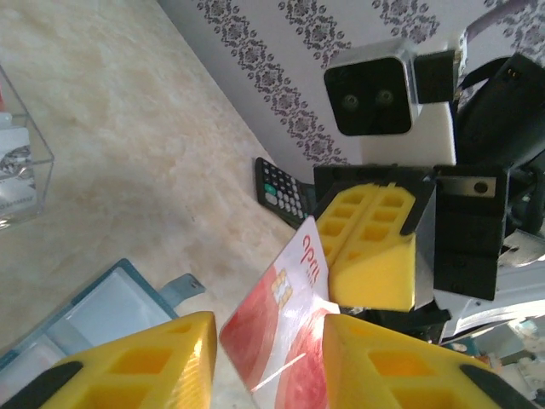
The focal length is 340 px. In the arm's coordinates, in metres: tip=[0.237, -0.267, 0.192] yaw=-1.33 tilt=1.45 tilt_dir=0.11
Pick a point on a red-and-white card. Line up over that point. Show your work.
Red-and-white card: at (271, 336)
Going straight down, the gripper lands at: (255, 336)
Error right in the picture ≈ 0.008 m
Error up in the picture ≈ 0.004 m
Picture right, in the arm's axes = (cos(yaw), sin(yaw)) = (cos(-1.33), sin(-1.33)) = (0.238, -0.971)
Picture up, in the arm's axes = (-sin(yaw), cos(yaw)) = (0.971, 0.238)
Move = error right × picture right + error up × picture up = 0.008 × (0.238, -0.971) + 0.004 × (0.971, 0.238) = (0.006, -0.007) m
New position = tip + move = (0.237, -0.267) + (0.006, -0.007) = (0.243, -0.274) m
Length of the move = √(0.006² + (-0.007)²) = 0.009 m
Lined up to begin with (within 0.02 m)? 0.009 < 0.02, so yes
